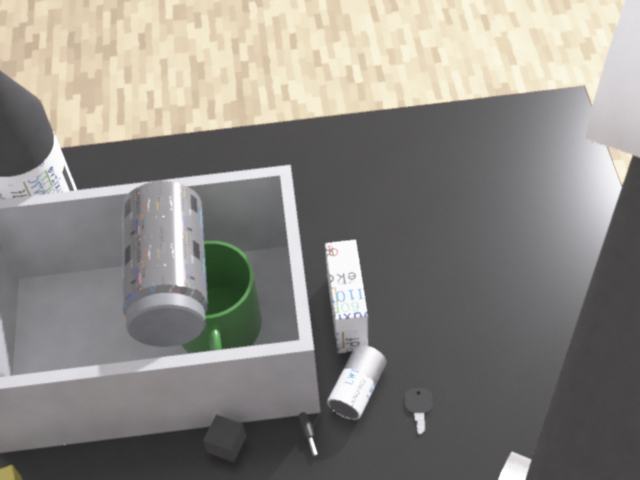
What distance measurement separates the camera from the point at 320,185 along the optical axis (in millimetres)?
1089

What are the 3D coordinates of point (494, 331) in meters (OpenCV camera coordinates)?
(0.169, 0.089, 0.976)

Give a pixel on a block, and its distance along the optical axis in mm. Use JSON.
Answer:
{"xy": [224, 438], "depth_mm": 895}

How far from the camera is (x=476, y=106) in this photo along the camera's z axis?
3.754 ft

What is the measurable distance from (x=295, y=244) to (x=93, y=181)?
1.033ft

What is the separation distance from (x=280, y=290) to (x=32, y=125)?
0.288m

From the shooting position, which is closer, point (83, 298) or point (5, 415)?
point (5, 415)

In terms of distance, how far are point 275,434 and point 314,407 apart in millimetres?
43

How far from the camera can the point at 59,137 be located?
2.355 meters

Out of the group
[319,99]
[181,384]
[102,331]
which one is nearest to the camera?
[181,384]

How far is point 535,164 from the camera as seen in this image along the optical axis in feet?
3.583

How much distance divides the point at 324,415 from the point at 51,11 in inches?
77.31

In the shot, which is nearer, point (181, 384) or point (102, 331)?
point (181, 384)

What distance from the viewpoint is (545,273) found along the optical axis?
1.011m

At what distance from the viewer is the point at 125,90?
7.980 feet

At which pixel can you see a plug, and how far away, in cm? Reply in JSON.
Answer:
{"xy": [307, 431], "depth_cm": 91.4}

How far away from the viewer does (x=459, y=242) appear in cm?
103.8

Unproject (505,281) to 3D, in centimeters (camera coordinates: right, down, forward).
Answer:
(18.6, 4.2, 100.8)

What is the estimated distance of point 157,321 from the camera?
2.770ft
